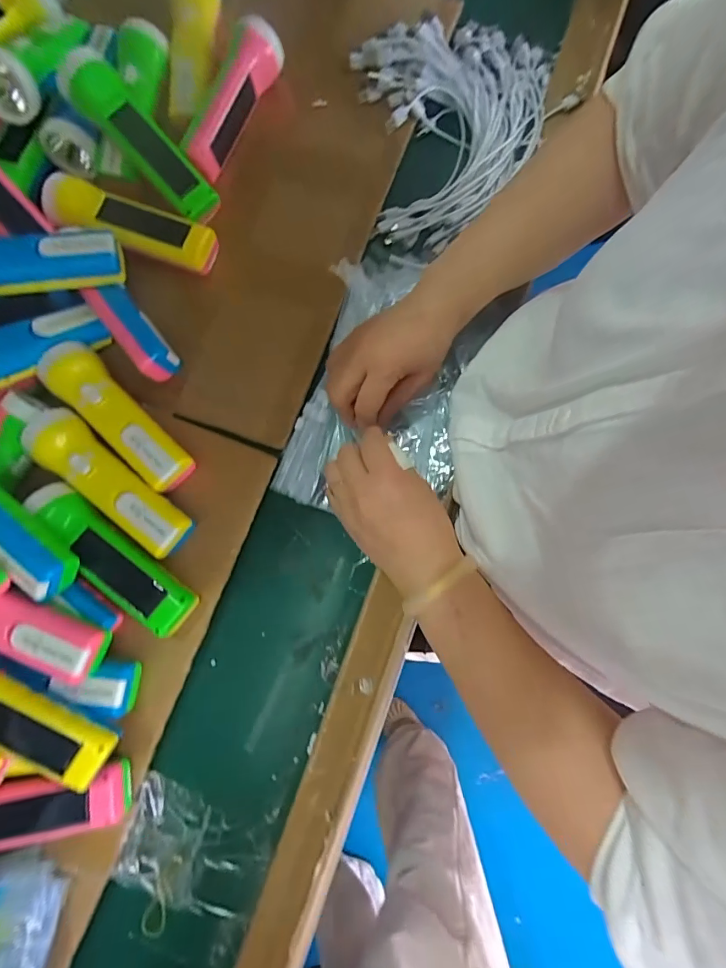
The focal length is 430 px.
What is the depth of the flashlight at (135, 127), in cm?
43.0
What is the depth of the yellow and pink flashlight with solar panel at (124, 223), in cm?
42.8
